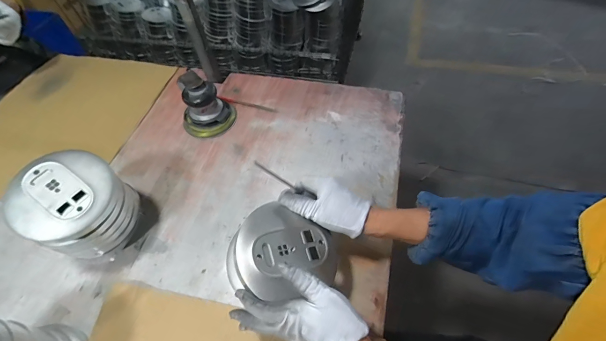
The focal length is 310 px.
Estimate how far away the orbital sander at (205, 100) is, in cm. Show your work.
Opposite edges: (192, 70), (192, 136)
True span ≈ 14.1 cm
Span in pixels = 136 − 70 = 66 px
Distance = focal length × true span / span in pixels = 310 × 14.1 / 66 = 66.2 cm
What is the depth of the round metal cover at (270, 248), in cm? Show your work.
Opposite edges: (226, 254), (337, 254)
True span ≈ 14.0 cm
Span in pixels = 337 − 226 = 111 px
Distance = focal length × true span / span in pixels = 310 × 14.0 / 111 = 39.1 cm
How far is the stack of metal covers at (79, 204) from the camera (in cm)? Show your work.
Opposite edges: (2, 202), (139, 202)
True span ≈ 21.5 cm
Span in pixels = 139 − 2 = 137 px
Distance = focal length × true span / span in pixels = 310 × 21.5 / 137 = 48.6 cm
